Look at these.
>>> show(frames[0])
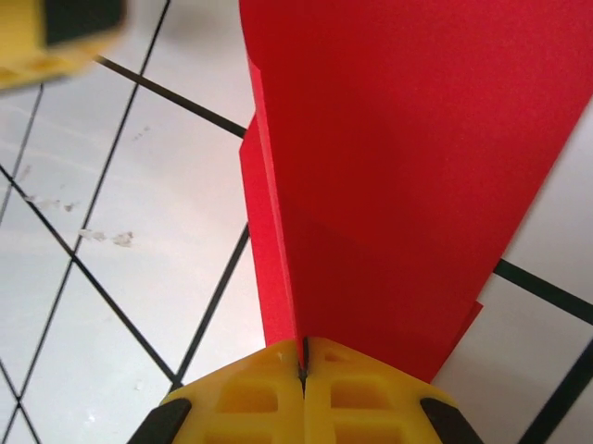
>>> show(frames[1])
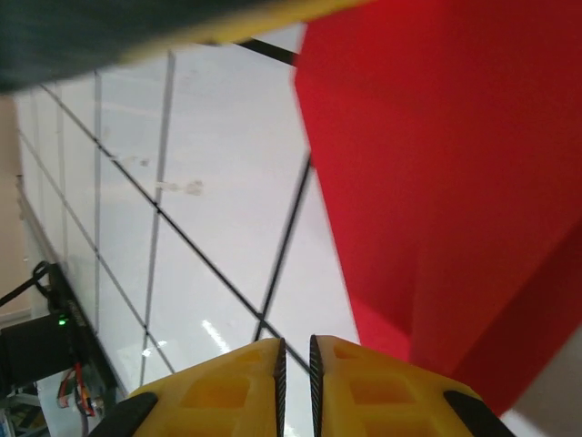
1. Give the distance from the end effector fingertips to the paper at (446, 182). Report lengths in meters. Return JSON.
{"answer_m": 0.057}
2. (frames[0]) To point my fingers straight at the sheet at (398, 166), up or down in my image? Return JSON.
{"answer": "up"}
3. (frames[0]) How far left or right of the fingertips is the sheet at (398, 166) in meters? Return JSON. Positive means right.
{"right_m": 0.026}
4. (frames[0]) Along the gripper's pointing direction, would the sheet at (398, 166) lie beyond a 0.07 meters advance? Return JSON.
{"answer": false}
